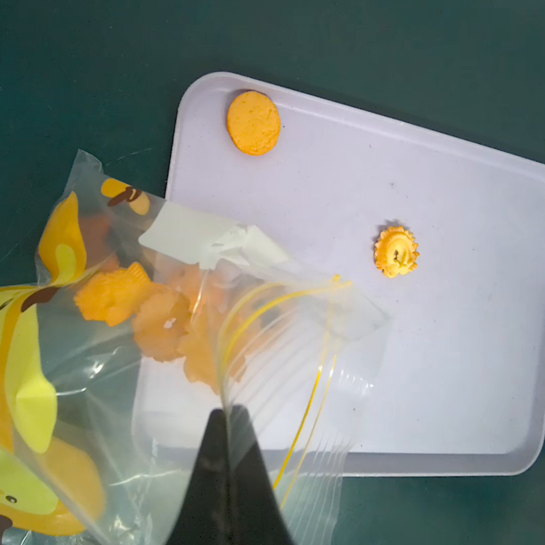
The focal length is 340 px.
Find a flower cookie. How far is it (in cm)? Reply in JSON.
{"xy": [396, 250], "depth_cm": 28.6}
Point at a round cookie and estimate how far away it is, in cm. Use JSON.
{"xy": [253, 122], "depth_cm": 25.2}
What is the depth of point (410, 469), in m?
0.294
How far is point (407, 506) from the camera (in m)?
0.300
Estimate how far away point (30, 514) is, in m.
0.223
